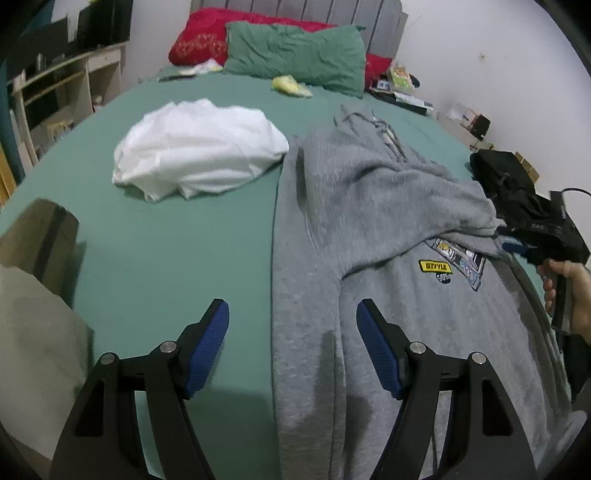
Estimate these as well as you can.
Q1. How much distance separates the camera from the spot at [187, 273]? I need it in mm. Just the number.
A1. 182

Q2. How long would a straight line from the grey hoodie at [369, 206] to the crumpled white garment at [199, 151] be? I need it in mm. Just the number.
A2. 195

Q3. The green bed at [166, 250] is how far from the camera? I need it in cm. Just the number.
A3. 19.1

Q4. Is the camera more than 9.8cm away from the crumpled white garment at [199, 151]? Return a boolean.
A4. true

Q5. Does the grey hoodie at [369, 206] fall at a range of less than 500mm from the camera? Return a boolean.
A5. true

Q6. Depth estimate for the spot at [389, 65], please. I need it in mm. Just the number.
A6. 866

